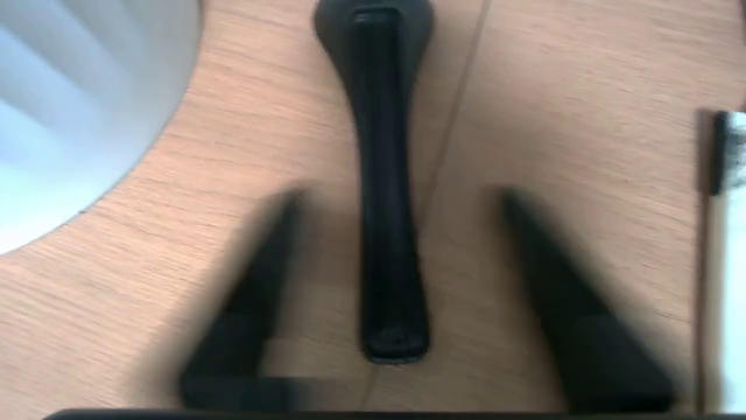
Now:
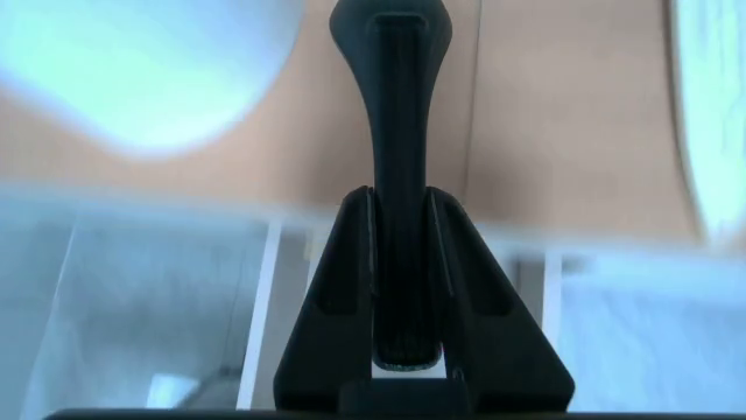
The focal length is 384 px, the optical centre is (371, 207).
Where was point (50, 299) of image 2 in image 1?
out of view
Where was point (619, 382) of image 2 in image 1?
out of view
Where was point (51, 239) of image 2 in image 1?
out of view
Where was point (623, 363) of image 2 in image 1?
out of view
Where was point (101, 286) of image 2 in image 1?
out of view
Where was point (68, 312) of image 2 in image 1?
out of view
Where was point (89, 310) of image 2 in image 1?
out of view
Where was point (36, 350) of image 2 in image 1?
out of view
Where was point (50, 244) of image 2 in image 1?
out of view
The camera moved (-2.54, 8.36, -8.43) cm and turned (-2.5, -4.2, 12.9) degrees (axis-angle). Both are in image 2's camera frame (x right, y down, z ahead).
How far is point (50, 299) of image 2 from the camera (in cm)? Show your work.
Match in image 1: out of view, so can't triangulate
Depth ~ 110.3 cm
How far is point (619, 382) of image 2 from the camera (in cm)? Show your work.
Match in image 1: out of view, so can't triangulate
Depth ~ 83.6 cm
